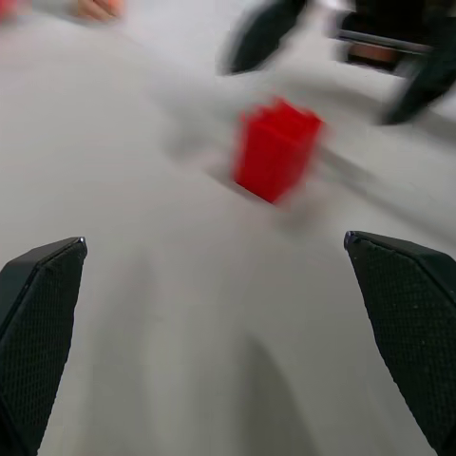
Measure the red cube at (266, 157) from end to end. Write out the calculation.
Physical size: about 4.8 cm
Opposite edges: (251, 192), (291, 106)
Size in the image = sqrt((291 - 251)^2 + (192 - 106)^2) = 95 px
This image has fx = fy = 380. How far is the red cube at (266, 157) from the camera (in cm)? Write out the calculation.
Distance = focal length * physical size / size in the image = 380 * 4.8 / 95 = 19.2 cm
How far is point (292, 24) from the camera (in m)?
0.196
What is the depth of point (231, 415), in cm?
11.9
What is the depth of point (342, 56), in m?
0.210
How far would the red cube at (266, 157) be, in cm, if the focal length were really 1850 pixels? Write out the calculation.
Distance = focal length * physical size / size in the image = 1850 * 4.8 / 95 = 93.5 cm
